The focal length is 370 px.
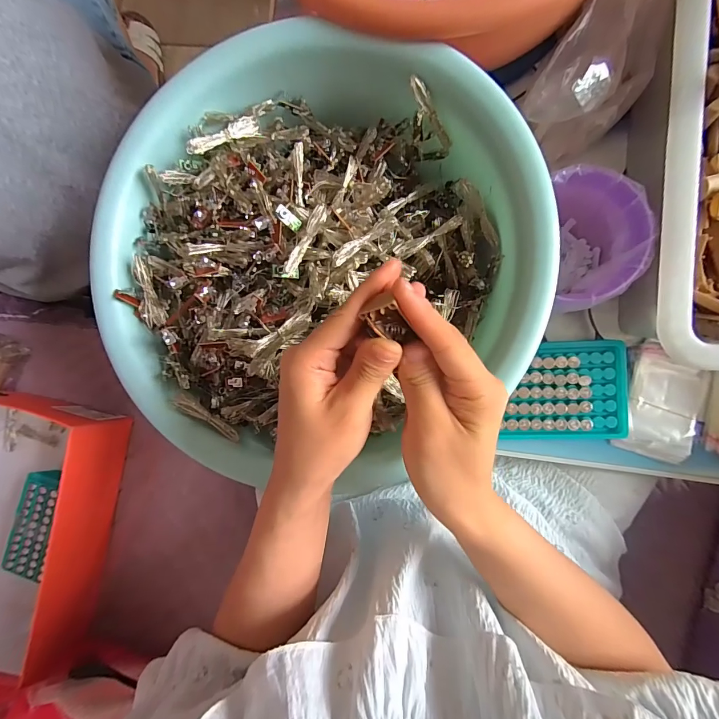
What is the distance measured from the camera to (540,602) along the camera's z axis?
227 millimetres

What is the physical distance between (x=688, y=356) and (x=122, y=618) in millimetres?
672

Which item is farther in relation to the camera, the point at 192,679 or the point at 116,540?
the point at 116,540

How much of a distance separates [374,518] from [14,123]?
21.93 inches

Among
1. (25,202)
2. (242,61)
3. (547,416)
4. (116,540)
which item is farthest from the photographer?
(116,540)

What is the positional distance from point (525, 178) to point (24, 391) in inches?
26.71

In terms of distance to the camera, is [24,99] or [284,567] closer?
[284,567]

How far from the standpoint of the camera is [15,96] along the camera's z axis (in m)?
0.391

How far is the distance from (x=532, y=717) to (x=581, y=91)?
0.405m

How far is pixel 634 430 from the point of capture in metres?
0.372

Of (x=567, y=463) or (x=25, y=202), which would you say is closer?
(x=567, y=463)

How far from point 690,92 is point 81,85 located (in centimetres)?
61.4

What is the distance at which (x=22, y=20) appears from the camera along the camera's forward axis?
1.271 feet

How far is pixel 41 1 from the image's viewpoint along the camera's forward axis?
16.10 inches

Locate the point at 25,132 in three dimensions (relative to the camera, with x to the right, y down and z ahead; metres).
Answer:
(-0.368, -0.250, 0.407)

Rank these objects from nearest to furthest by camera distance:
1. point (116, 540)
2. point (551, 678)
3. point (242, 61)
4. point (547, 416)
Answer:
point (551, 678), point (242, 61), point (547, 416), point (116, 540)

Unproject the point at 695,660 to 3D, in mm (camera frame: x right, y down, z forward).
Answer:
(361, 323, 396)

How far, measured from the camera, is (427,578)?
272 millimetres

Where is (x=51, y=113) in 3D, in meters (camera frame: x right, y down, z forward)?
(-0.350, -0.279, 0.420)

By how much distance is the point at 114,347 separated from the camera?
1.007 ft

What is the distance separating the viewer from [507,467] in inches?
16.18

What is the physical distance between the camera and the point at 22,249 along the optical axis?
1.528 ft

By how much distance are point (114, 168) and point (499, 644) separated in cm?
43.5
